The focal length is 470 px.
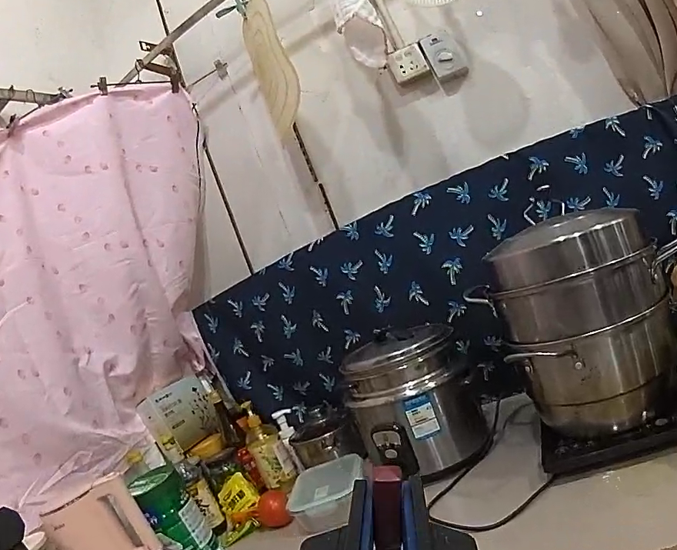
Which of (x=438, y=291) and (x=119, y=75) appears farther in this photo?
(x=119, y=75)

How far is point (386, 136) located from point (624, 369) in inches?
31.76

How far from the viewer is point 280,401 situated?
1270 millimetres

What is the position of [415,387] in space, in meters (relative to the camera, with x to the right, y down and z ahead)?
(0.132, 0.192, 0.795)

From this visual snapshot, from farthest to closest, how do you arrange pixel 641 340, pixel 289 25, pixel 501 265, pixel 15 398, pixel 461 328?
pixel 289 25 > pixel 461 328 > pixel 15 398 > pixel 501 265 > pixel 641 340

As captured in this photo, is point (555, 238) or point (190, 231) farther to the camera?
point (190, 231)

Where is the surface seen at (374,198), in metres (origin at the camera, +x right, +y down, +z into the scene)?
(0.086, -0.193, 1.189)

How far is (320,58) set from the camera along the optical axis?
47.37 inches

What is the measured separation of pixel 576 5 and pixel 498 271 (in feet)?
2.676

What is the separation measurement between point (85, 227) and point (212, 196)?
0.409 meters

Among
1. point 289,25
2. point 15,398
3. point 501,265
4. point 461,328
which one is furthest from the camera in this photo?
point 289,25

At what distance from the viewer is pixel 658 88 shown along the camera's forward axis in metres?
0.841

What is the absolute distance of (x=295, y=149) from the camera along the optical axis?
1.257 metres

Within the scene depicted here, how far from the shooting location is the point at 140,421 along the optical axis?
42.62 inches

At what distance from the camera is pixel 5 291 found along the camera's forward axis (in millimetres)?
824

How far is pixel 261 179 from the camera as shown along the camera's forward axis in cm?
130.0

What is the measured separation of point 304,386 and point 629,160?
3.179 ft

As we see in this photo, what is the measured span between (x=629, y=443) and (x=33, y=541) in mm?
913

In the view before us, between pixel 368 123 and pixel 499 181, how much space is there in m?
0.388

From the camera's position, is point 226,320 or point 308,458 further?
point 226,320

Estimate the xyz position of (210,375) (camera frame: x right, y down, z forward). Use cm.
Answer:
(-37.2, 27.5, 131.9)

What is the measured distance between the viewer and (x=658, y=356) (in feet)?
1.891

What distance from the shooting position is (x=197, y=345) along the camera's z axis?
129.3 cm
